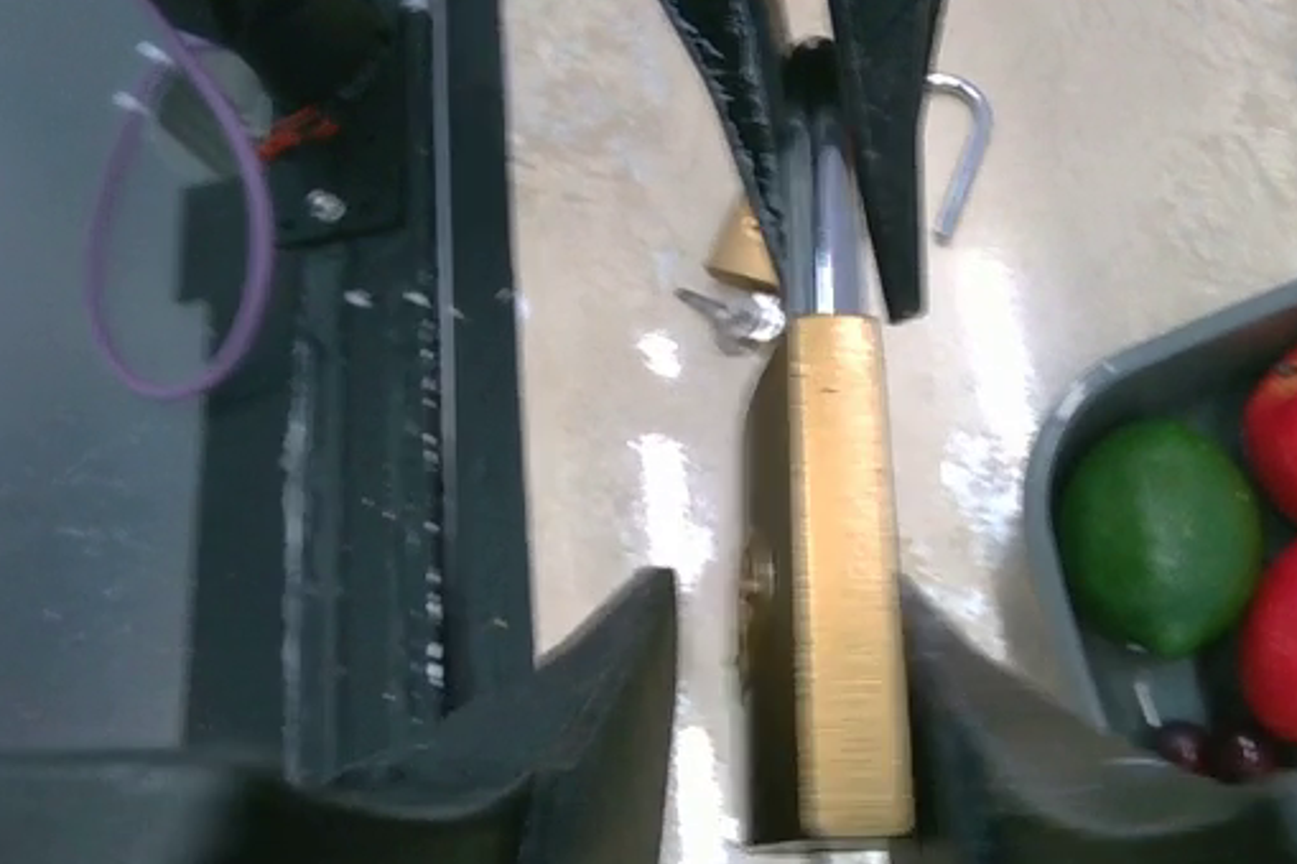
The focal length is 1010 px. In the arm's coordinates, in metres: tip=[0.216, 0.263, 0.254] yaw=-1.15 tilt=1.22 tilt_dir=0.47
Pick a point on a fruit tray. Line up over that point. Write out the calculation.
Fruit tray: at (1198, 373)
Spot straight below the gripper: (770, 587)
Offset right in the picture ≈ 0.126 m
Offset up in the picture ≈ 0.117 m
Picture right, in the arm's axes = (cos(yaw), sin(yaw)) = (cos(-1.15), sin(-1.15)) = (0.408, -0.913)
Picture up, in the arm's axes = (-sin(yaw), cos(yaw)) = (0.913, 0.408)
Move = offset right × picture right + offset up × picture up = 0.126 × (0.408, -0.913) + 0.117 × (0.913, 0.408) = (0.158, -0.067) m
Target = tip + move = (0.216, 0.263) + (0.158, -0.067) = (0.374, 0.196) m
Length of the move = √(0.158² + (-0.067)²) = 0.172 m
Lined up before the move (within 0.02 m)? 0.172 ≥ 0.02, so no
